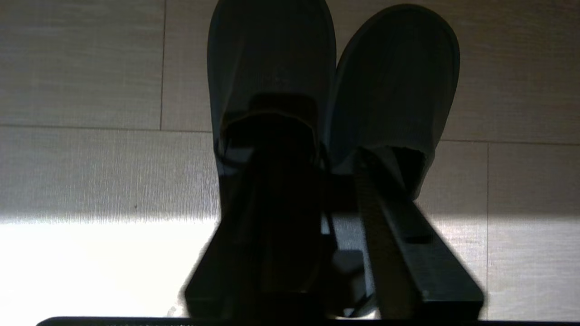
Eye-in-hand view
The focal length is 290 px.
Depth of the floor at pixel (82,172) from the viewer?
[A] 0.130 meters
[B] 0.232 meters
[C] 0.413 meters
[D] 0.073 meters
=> B
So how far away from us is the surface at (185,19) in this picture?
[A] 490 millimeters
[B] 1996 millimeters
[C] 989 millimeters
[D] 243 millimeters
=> D
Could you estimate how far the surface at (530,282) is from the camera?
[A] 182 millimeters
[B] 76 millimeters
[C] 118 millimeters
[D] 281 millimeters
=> D
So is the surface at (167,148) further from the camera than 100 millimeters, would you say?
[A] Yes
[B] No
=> A
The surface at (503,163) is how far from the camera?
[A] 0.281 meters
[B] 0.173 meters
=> A
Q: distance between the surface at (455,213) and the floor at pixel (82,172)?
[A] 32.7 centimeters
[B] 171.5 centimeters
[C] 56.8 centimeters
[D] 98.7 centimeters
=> A
